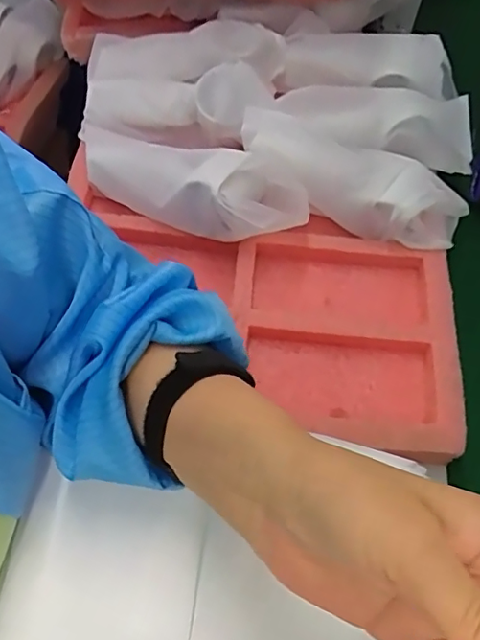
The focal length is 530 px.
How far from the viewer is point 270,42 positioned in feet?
1.741

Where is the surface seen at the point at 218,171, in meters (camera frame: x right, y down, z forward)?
(-0.017, -0.114, 0.420)

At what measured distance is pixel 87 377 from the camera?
0.960 feet

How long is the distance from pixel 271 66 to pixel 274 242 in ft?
0.620

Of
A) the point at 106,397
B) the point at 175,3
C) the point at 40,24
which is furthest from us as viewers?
the point at 40,24

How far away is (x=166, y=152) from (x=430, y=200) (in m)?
0.219

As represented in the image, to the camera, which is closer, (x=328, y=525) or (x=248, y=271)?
(x=328, y=525)

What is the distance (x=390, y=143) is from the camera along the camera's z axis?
478 mm

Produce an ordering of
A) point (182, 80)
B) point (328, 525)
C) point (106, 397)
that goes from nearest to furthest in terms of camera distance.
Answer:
point (328, 525) → point (106, 397) → point (182, 80)

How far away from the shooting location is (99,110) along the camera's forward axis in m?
0.504

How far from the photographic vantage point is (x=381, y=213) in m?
0.445

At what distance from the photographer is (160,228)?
1.521ft

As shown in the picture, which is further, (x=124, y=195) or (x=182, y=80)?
(x=182, y=80)

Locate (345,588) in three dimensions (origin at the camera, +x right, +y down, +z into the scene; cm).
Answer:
(4.0, 10.3, 20.1)

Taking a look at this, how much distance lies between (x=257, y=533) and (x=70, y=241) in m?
0.185

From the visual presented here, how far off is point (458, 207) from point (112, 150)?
0.987 ft

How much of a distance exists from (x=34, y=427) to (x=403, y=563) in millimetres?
210

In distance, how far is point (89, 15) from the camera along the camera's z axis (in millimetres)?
622

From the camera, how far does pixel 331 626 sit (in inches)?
12.12

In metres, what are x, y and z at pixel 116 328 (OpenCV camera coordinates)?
(-0.067, 0.005, 0.288)

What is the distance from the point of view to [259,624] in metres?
0.311

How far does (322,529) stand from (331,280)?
0.299 meters

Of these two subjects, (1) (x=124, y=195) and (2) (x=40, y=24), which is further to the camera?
(2) (x=40, y=24)
